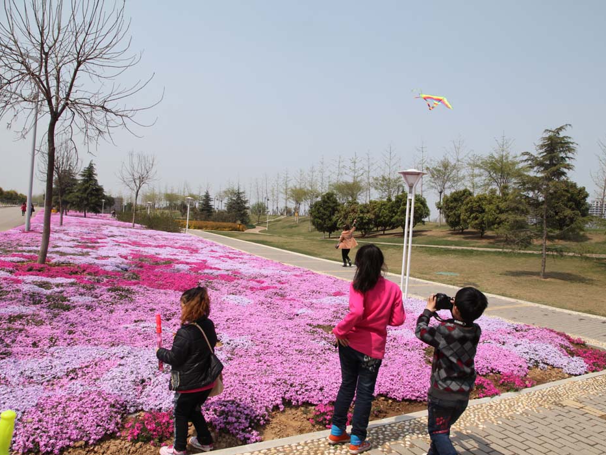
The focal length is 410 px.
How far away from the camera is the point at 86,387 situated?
13.9 feet

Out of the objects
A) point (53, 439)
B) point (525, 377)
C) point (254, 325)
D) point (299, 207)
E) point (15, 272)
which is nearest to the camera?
point (53, 439)

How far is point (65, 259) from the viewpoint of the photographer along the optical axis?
1167cm

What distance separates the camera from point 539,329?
802cm

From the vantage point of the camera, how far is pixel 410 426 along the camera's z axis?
4.02m

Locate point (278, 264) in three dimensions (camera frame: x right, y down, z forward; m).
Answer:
(-0.97, 1.52, 16.57)

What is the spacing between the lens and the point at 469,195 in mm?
34400

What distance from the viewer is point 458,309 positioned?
121 inches

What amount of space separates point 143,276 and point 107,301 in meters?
2.99

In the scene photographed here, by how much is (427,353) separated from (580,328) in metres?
4.88

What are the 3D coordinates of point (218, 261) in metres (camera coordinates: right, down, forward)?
(-3.18, 1.29, 15.45)

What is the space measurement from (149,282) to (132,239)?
12308mm

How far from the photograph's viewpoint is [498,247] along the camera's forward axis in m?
24.8

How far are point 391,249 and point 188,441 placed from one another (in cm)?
2410

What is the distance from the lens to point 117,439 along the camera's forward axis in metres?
3.61

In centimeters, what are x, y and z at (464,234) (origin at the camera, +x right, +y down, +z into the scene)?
(1327, 57, 3323)

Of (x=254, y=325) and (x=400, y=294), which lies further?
(x=254, y=325)

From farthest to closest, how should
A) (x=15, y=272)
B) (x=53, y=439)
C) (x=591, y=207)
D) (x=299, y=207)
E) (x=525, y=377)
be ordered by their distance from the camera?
(x=299, y=207) → (x=591, y=207) → (x=15, y=272) → (x=525, y=377) → (x=53, y=439)

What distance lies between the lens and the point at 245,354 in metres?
5.60

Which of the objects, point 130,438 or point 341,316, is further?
point 341,316

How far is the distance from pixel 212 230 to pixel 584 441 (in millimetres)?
48994

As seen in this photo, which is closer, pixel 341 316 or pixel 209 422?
pixel 209 422

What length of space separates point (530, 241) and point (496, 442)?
14.8 m
